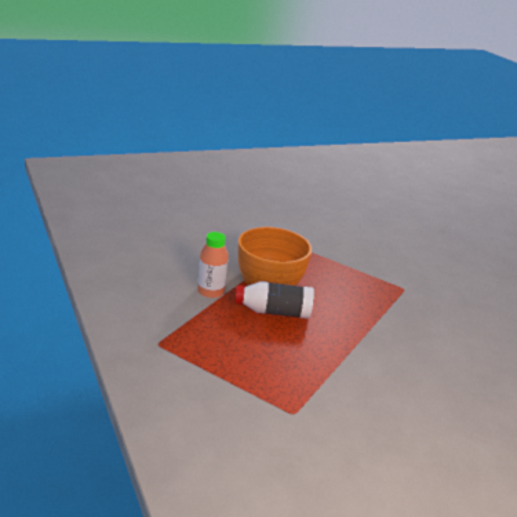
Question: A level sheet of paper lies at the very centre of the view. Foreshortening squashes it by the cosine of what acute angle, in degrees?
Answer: 61

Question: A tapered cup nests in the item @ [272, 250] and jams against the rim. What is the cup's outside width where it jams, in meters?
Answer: 0.12

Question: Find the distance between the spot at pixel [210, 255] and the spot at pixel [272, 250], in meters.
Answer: 0.17

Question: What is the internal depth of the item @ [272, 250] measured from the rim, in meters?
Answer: 0.07

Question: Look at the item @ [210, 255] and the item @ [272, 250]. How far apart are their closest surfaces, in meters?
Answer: 0.03

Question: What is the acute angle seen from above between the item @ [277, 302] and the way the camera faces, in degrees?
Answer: 88

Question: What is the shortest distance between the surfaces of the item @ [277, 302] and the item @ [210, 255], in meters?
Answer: 0.03

